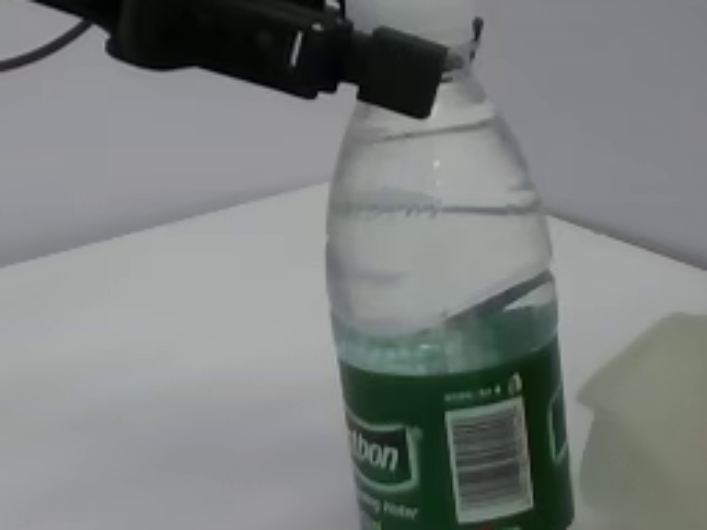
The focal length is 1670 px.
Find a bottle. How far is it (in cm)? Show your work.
Location: (443, 291)
Endpoints: (336, 328), (555, 305)
Apparent size = √((555 - 336)² + (328 - 305)²) = 220 px
True size ≈ 5.8 cm
Distance from the camera = focal length · true size / apparent size = 1670 · 5.8 / 220 = 44.0 cm
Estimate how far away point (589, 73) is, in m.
0.780
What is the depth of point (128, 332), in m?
0.764
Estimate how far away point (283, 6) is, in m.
0.420
